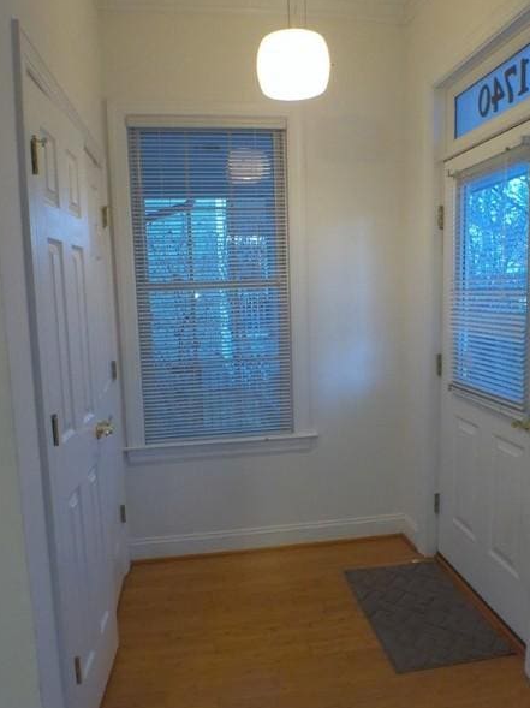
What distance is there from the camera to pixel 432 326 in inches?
97.3

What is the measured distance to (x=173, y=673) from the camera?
1891 millimetres

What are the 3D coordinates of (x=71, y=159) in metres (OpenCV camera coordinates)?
(-0.67, -0.67, 1.70)

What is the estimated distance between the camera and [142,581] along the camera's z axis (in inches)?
99.9

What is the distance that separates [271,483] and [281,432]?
12.2 inches

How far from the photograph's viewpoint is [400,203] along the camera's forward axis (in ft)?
8.81

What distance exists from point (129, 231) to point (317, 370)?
4.14ft

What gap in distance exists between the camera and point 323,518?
2830 millimetres

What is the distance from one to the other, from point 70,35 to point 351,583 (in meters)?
2.67

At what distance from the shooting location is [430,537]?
8.57 feet

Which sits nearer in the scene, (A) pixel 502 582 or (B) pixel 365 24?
(A) pixel 502 582

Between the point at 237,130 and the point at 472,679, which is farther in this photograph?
the point at 237,130

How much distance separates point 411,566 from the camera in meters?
2.54

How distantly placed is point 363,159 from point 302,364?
3.86 feet

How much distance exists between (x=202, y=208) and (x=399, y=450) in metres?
1.78

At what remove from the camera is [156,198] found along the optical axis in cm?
256

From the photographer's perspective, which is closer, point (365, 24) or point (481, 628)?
point (481, 628)

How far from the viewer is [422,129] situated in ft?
8.04

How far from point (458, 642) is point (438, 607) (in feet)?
0.74

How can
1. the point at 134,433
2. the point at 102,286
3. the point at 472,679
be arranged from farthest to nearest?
the point at 134,433 > the point at 102,286 > the point at 472,679

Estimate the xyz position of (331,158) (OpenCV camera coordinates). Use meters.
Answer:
(0.36, -1.06, 2.61)

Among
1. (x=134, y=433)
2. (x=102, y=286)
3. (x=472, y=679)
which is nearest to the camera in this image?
(x=472, y=679)

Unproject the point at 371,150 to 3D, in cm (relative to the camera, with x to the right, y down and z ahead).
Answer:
(59, -111, 264)
